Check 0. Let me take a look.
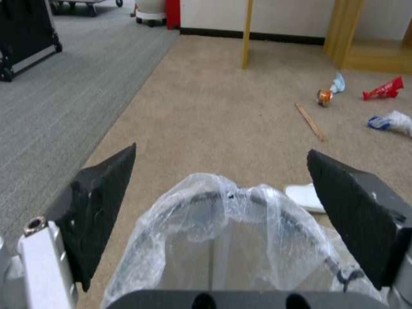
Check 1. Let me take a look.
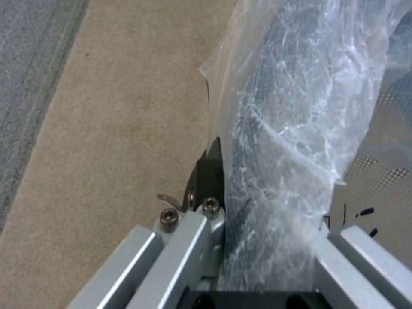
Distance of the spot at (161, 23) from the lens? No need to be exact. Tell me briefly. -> The spot at (161, 23) sits 545 mm from the camera.
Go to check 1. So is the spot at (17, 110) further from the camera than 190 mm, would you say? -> yes
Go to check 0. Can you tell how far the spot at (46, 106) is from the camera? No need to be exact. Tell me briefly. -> The spot at (46, 106) sits 974 mm from the camera.
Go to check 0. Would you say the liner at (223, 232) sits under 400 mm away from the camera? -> yes
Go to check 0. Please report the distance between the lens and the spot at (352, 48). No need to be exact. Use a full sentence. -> In camera coordinates, the spot at (352, 48) has a depth of 1417 mm.
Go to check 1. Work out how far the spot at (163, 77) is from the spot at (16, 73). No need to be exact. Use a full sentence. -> From the spot at (163, 77) to the spot at (16, 73) it is 334 mm.
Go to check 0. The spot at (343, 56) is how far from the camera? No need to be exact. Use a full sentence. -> Looking through the camera, the spot at (343, 56) is about 1373 mm away.
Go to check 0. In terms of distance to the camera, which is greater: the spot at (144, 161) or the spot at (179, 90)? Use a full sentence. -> Comparing the spot at (179, 90) and the spot at (144, 161), the more distant object is the spot at (179, 90).
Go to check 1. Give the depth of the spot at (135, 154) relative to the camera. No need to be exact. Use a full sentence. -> The camera is separated from the spot at (135, 154) by 436 mm.
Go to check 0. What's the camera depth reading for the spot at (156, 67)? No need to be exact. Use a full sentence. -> Looking through the camera, the spot at (156, 67) is about 1339 mm away.
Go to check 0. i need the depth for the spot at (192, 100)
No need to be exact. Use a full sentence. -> Measured from the camera, the spot at (192, 100) is 1038 mm away.
